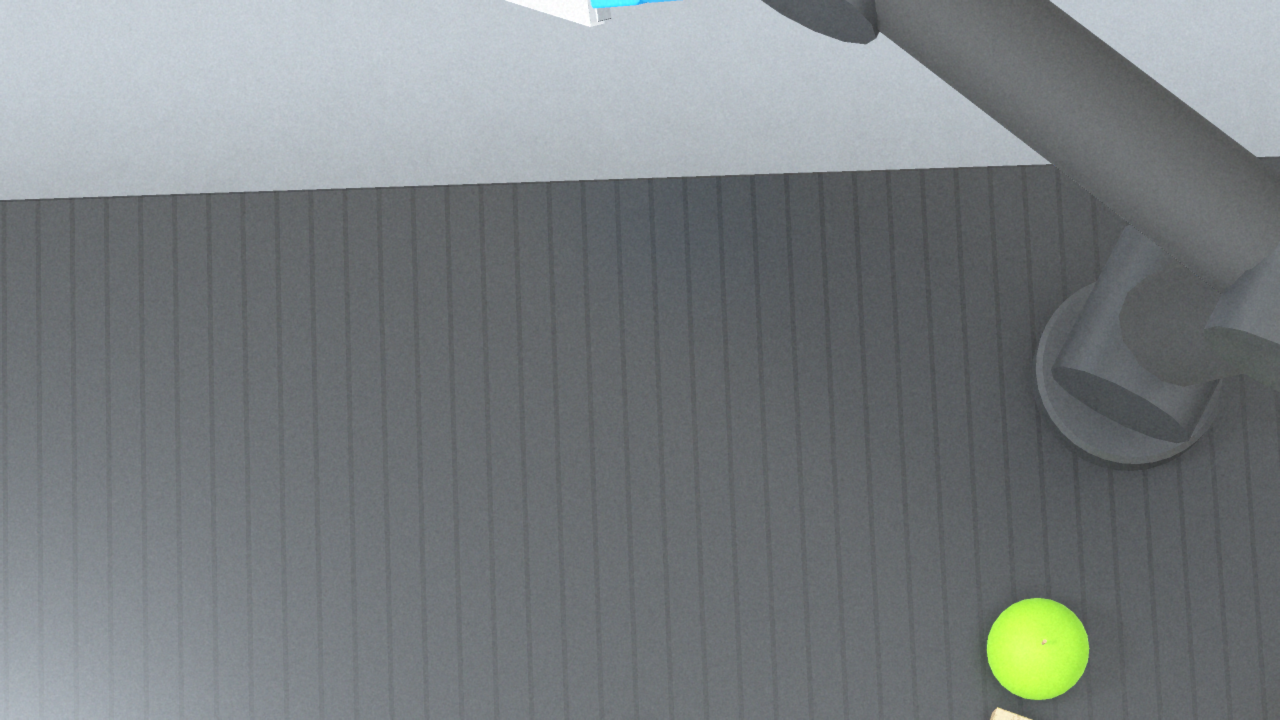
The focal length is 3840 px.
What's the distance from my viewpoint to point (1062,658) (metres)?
2.51

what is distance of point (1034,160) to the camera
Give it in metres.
3.52

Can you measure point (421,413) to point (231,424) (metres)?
0.13

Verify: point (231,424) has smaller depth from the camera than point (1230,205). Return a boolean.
false

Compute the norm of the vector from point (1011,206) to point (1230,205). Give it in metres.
0.46

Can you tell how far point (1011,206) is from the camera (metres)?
2.63

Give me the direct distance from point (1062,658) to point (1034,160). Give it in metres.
1.09

